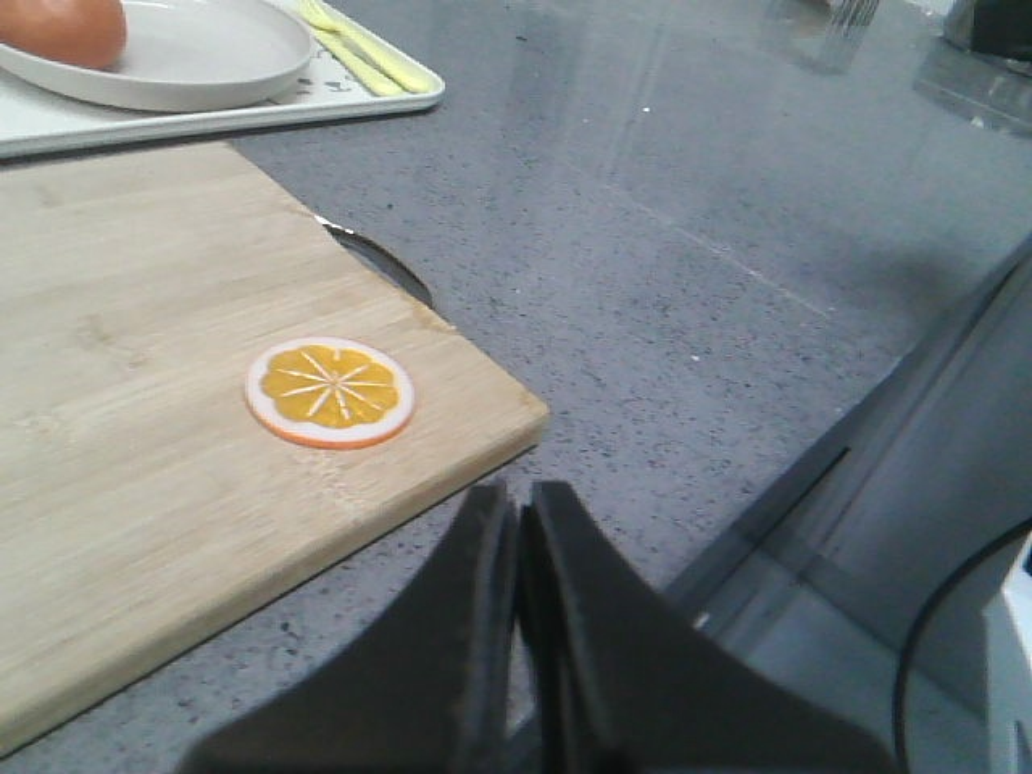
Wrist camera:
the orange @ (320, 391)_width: 5.8 centimeters
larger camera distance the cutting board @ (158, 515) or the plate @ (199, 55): The plate
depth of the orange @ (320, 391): 27.9 centimeters
